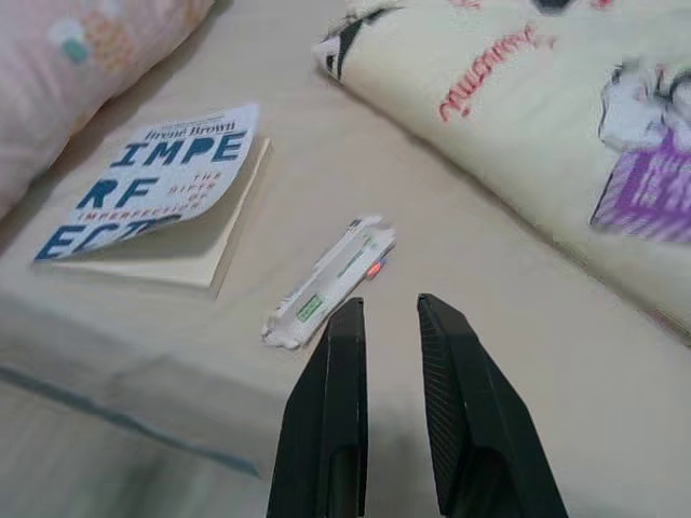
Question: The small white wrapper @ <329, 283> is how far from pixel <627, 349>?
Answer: Somewhere around 0.217 m.

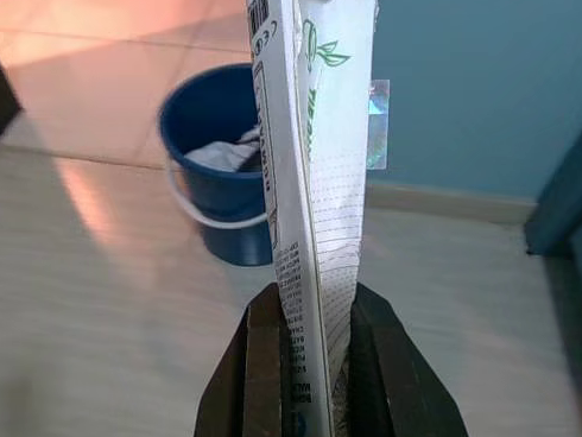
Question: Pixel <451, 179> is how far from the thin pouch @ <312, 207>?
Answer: Somewhere around 0.879 m.

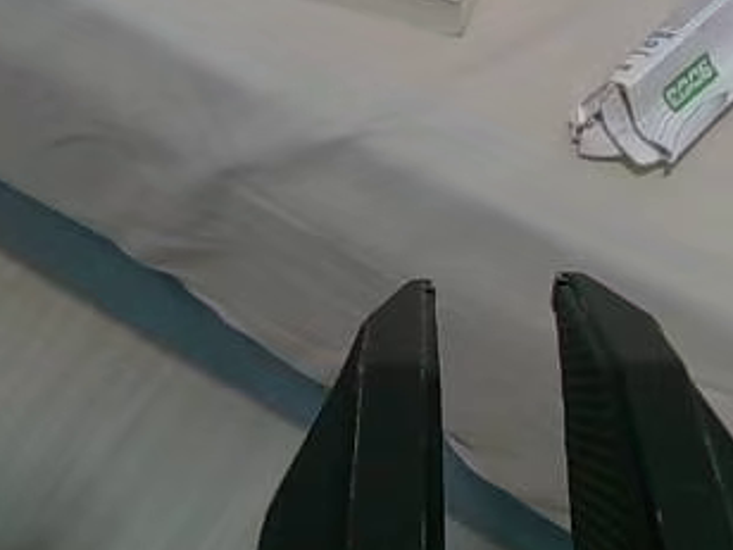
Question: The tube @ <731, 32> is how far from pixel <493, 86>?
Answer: Somewhere around 0.075 m.

